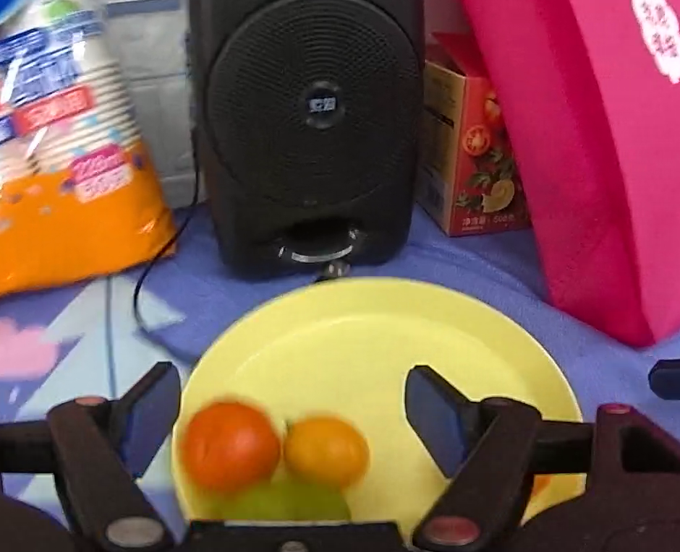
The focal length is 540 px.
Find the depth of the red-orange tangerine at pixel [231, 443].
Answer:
It's 20cm away.
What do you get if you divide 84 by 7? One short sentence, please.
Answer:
84 divided by 7 is 12.
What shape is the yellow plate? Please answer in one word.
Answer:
Round
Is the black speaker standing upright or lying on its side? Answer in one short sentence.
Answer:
The speaker is standing upright.
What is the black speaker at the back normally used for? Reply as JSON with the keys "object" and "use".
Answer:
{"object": "speaker", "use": "playing sound or music"}
